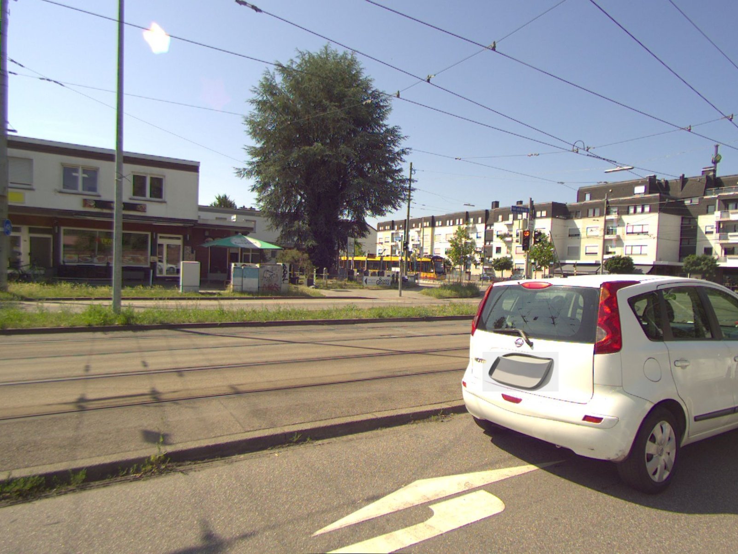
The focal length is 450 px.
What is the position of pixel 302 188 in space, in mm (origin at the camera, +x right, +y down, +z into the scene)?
(-5271, -6720, 35730)

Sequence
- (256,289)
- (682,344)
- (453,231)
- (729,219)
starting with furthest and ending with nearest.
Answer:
(453,231) → (729,219) → (256,289) → (682,344)

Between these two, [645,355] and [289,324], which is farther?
[289,324]

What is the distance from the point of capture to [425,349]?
334 inches

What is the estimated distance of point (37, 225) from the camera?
81.5 ft

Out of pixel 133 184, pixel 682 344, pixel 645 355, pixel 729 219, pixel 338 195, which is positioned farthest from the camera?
pixel 729 219

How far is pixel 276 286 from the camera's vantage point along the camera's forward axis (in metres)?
23.1

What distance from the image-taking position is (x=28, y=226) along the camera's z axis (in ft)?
80.7

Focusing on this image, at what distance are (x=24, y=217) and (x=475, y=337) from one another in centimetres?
2781

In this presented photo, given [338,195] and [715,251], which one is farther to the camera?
[715,251]

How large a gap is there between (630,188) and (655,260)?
11.6 m

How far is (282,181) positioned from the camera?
35925 mm

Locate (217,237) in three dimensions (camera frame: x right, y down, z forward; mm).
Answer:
(-9044, -2231, 26890)

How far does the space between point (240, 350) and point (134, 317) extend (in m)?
3.69

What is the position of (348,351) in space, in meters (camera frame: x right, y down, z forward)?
(-0.37, 1.26, 8.01)

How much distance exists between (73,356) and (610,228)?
72.6 metres

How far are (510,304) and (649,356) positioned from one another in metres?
1.21

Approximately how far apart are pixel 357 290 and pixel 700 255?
54.2 m

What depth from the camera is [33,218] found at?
78.6 feet

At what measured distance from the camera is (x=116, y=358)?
21.8 feet

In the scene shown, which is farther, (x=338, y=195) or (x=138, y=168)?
(x=338, y=195)

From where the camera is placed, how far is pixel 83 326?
29.2ft

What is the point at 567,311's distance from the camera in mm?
3791
